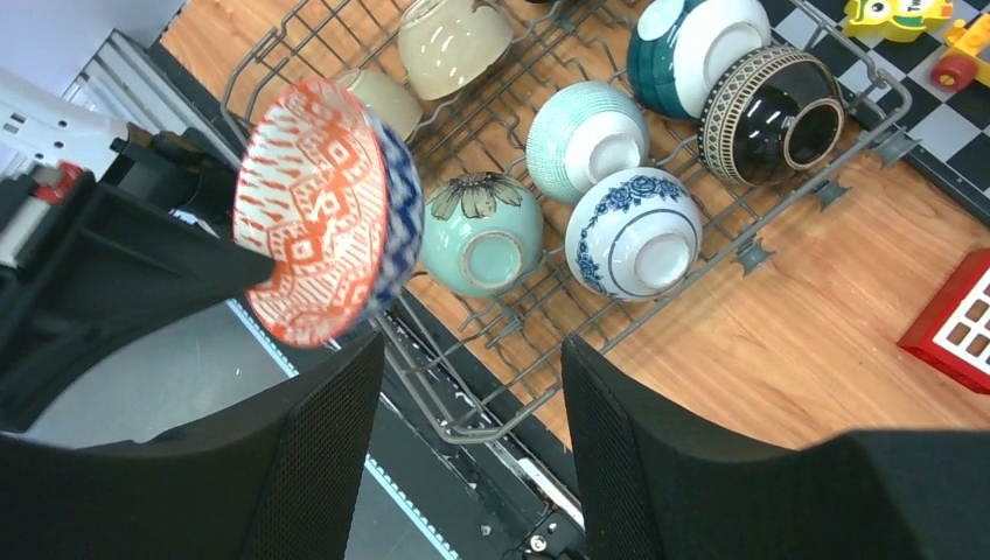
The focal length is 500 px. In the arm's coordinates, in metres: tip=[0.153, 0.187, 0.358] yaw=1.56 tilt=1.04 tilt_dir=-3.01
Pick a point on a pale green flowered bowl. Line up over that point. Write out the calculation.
Pale green flowered bowl: pixel (482, 230)
Going straight down, the gripper lands at: (573, 351)
Offset right in the picture ≈ -0.061 m
Offset up in the picture ≈ 0.096 m
Picture right, in the arm's axes = (cos(yaw), sin(yaw)) = (cos(1.56), sin(1.56)) = (0.011, 1.000)
Picture up, in the arm's axes = (-sin(yaw), cos(yaw)) = (-1.000, 0.011)
Move = offset right × picture right + offset up × picture up = -0.061 × (0.011, 1.000) + 0.096 × (-1.000, 0.011) = (-0.097, -0.060) m
Target = tip + move = (0.153, 0.187) + (-0.097, -0.060) = (0.056, 0.127) m
Length of the move = √((-0.097)² + (-0.060)²) = 0.114 m
Lined up before the move (within 0.02 m)? 0.114 ≥ 0.02, so no
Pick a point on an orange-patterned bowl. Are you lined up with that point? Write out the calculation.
Orange-patterned bowl: pixel (311, 203)
Going straight down, the gripper lands at: (573, 351)
Offset right in the picture ≈ -0.105 m
Offset up in the picture ≈ 0.072 m
Picture right, in the arm's axes = (cos(yaw), sin(yaw)) = (cos(1.56), sin(1.56)) = (0.011, 1.000)
Picture up, in the arm's axes = (-sin(yaw), cos(yaw)) = (-1.000, 0.011)
Move = offset right × picture right + offset up × picture up = -0.105 × (0.011, 1.000) + 0.072 × (-1.000, 0.011) = (-0.073, -0.104) m
Target = tip + move = (0.153, 0.187) + (-0.073, -0.104) = (0.080, 0.083) m
Length of the move = √((-0.073)² + (-0.104)²) = 0.127 m
Lined up (within 0.02 m)? 0.127 ≥ 0.02, so no
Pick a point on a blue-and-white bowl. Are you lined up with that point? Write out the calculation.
Blue-and-white bowl: pixel (634, 226)
Going straight down, the gripper lands at: (573, 351)
Offset right in the picture ≈ 0.057 m
Offset up in the picture ≈ 0.093 m
Picture right, in the arm's axes = (cos(yaw), sin(yaw)) = (cos(1.56), sin(1.56)) = (0.011, 1.000)
Picture up, in the arm's axes = (-sin(yaw), cos(yaw)) = (-1.000, 0.011)
Move = offset right × picture right + offset up × picture up = 0.057 × (0.011, 1.000) + 0.093 × (-1.000, 0.011) = (-0.092, 0.058) m
Target = tip + move = (0.153, 0.187) + (-0.092, 0.058) = (0.061, 0.245) m
Length of the move = √((-0.092)² + 0.058²) = 0.109 m
Lined up (within 0.02 m)? 0.109 ≥ 0.02, so no
